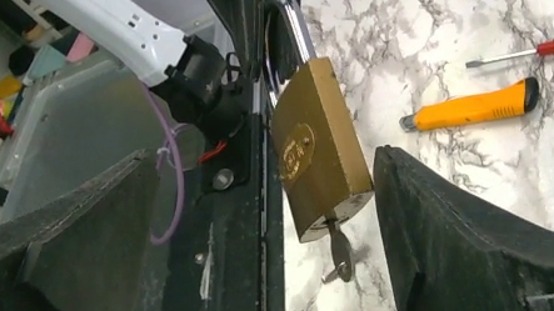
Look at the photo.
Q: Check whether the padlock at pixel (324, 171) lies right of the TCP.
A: Yep.
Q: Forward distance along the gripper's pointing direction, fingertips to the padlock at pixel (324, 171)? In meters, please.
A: 0.011 meters.
